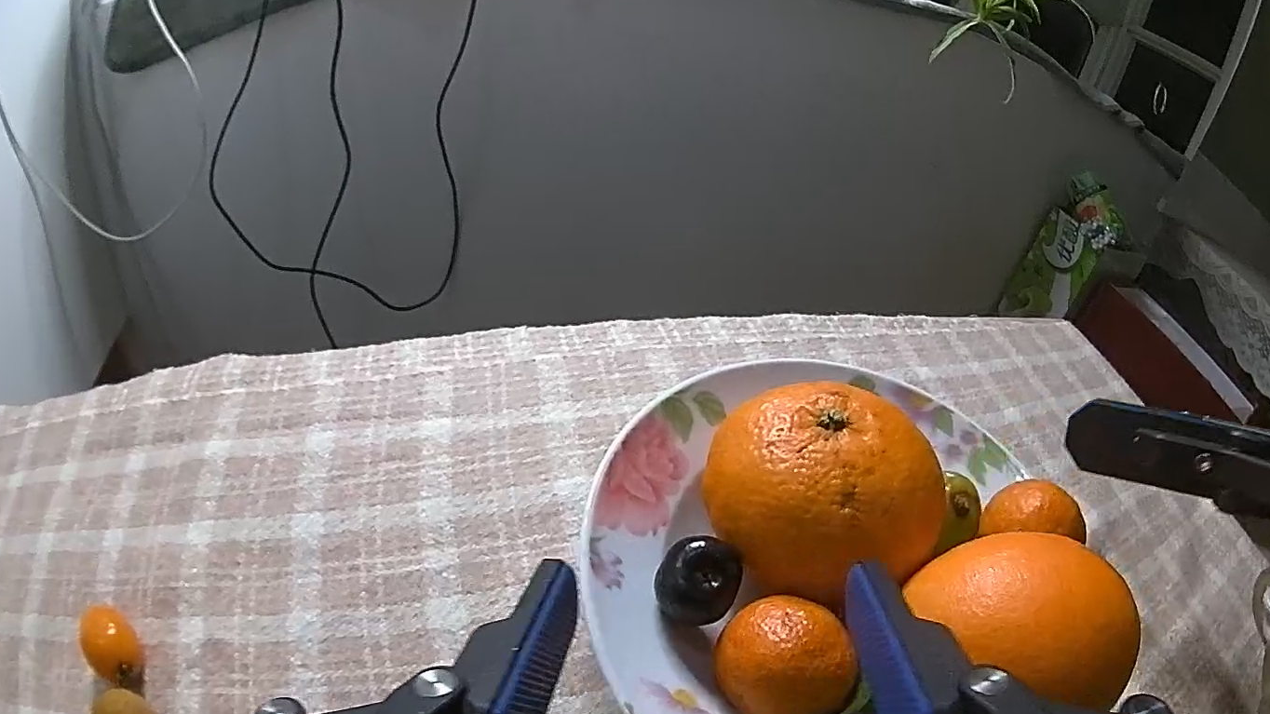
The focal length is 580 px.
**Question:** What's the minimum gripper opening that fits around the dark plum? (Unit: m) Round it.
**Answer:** ~0.02m

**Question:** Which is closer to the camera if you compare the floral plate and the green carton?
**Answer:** the floral plate

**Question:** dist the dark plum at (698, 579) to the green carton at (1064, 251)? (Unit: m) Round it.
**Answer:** ~0.85m

